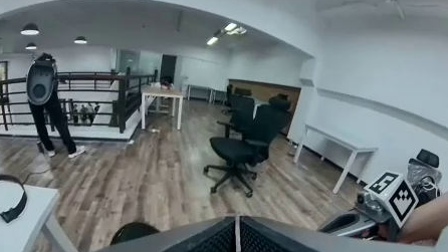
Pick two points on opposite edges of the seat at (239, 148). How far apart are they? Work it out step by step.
Real size ≈ 107.6 cm
Edges: (223, 182), (261, 105)
Size in the image = √((261 - 223)² + (182 - 105)²) = 86 px
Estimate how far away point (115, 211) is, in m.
1.002
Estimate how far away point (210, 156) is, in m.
2.291
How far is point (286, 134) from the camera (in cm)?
410.1
